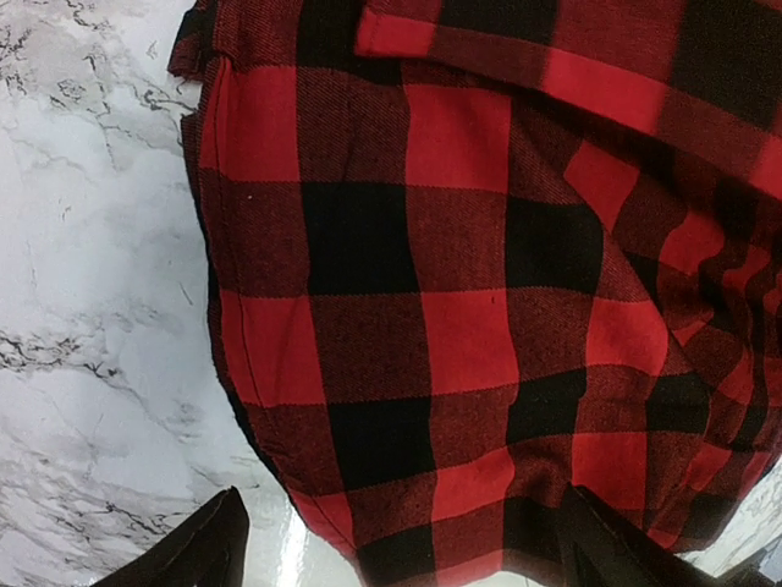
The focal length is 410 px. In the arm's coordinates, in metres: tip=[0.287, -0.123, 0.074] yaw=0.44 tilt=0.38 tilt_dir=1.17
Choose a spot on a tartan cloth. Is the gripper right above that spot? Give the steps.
Tartan cloth: pixel (493, 220)
Where the gripper would land: (357, 419)
Error right in the picture ~ 0.056 m
Error up in the picture ~ 0.071 m
Picture right, in the arm's axes = (cos(yaw), sin(yaw)) = (cos(0.44), sin(0.44)) = (0.905, 0.426)
Picture up, in the arm's axes = (-sin(yaw), cos(yaw)) = (-0.426, 0.905)
Move = error right * picture right + error up * picture up = 0.056 * (0.905, 0.426) + 0.071 * (-0.426, 0.905) = (0.020, 0.088) m
Target = tip + move = (0.287, -0.123) + (0.020, 0.088) = (0.307, -0.035) m
Distance to move = sqrt(0.020**2 + 0.088**2) = 0.090 m
Lined up (within 0.02 m)? 0.090 >= 0.02, so no
